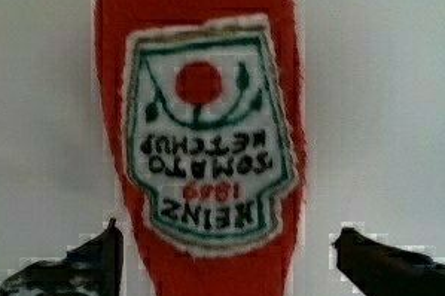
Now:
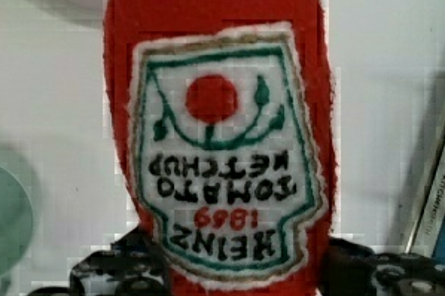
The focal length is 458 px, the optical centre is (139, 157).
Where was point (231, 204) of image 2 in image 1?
moved
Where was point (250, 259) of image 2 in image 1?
moved
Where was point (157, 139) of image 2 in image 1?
moved
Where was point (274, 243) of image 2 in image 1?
moved
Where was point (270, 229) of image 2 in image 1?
moved
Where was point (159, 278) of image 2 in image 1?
on the gripper
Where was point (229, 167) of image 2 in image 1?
moved
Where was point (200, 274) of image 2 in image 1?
moved
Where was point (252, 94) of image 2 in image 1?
moved
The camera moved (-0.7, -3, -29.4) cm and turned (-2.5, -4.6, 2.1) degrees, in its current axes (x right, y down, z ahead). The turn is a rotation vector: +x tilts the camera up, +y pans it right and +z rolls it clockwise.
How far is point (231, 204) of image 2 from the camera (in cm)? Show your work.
Same point in image 1: it moved, so can't triangulate
Depth ≈ 13.6 cm
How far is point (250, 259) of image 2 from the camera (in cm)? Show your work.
Same point in image 1: it moved, so can't triangulate
Depth ≈ 14.0 cm
